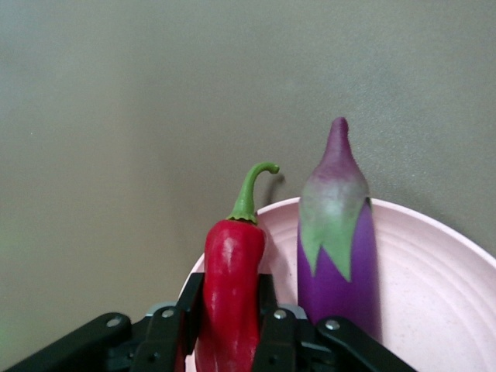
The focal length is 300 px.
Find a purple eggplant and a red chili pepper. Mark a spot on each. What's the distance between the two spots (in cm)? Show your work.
Purple eggplant: at (337, 239), depth ≈ 14.7 cm
Red chili pepper: at (231, 279), depth ≈ 13.5 cm
Difference across the image ≈ 5.4 cm
Depth difference = 14.7 - 13.5 = 1.2 cm
Total distance = sqrt(difference across the image^2 + depth difference^2) = sqrt(5.4^2 + 1.2^2) = 5.5 cm
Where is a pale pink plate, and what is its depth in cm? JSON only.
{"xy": [434, 303], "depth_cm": 14.6}
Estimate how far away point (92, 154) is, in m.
0.291
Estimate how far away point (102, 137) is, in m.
0.288
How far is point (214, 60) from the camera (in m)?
0.243
